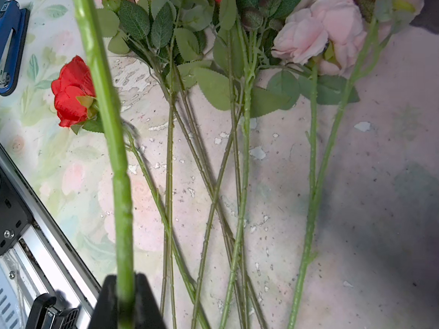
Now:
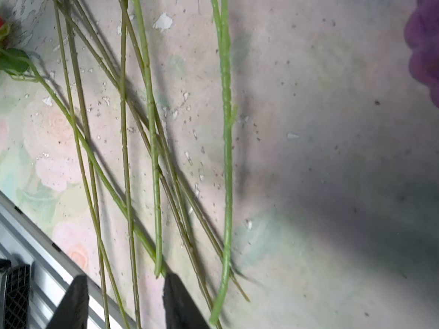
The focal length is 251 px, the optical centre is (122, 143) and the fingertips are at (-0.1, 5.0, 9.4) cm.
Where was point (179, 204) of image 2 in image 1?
[245, 305]
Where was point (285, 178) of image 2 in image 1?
[336, 314]
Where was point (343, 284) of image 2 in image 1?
out of view
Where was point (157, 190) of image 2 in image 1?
[231, 289]
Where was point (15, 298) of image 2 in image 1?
out of view
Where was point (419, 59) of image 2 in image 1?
out of view
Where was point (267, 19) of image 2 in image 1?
[343, 189]
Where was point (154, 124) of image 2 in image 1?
[241, 236]
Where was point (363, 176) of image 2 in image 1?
out of view
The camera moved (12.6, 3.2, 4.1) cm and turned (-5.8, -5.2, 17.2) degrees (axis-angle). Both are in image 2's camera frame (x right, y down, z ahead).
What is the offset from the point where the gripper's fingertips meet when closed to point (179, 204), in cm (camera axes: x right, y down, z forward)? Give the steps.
Match in image 1: (245, 305)
Lens distortion: small
With the camera's turn undone = (245, 305) rotated by (5.8, 5.2, -17.2) degrees = (307, 233)
Parallax in x = 307 − 179 = 128 px
Pixels from centre = 307 − 122 = 185 px
Depth = (focal length × move right − pixels from centre × move ahead) ÷ parallax = (251 × 12.6 − 185 × 4.1) ÷ 128 = (3162.6 − 758.5) ÷ 128 = 2404.1 ÷ 128 = 18.8 cm
Right of the camera ≈ 4.3 cm
Down from the camera ≈ 4.2 cm
Offset = (right, down, depth) − fingertips = (4.3, 4.2, 18.8) − (-0.1, 5.0, 9.4) = (4.4, -0.8, 9.4) cm
Between the fingers? no
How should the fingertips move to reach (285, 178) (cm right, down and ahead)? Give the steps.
Match in image 1: (336, 314)
Lens distortion: small
With the camera's turn undone = (336, 314) rotated by (5.8, 5.2, -17.2) degrees = (407, 218)
Parallax in x = 407 − 285 = 122 px
Pixels from centre = 407 − 122 = 285 px
Depth = (focal length × move right − pixels from centre × move ahead) ÷ parallax = (251 × 12.6 − 285 × 4.1) ÷ 122 = (3162.6 − 1168.5) ÷ 122 = 1994.1 ÷ 122 = 16.3 cm
Right of the camera ≈ 10.6 cm
Down from the camera ≈ 2.1 cm
Offset = (right, down, depth) − fingertips = (10.6, 2.1, 16.3) − (-0.1, 5.0, 9.4) = (10.7, -2.9, 6.9) cm
Between the fingers? no
